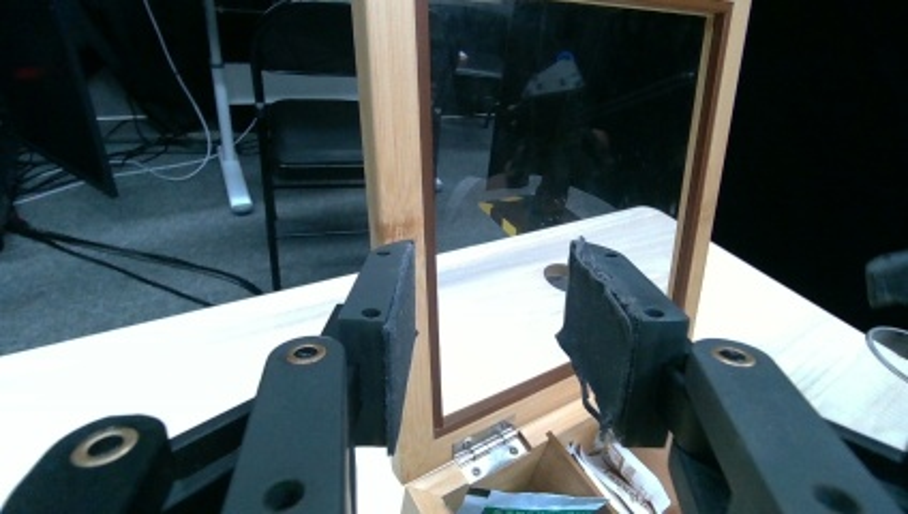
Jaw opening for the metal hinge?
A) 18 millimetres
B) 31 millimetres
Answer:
A) 18 millimetres
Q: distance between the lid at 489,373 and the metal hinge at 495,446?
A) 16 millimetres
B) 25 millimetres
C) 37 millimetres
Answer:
C) 37 millimetres
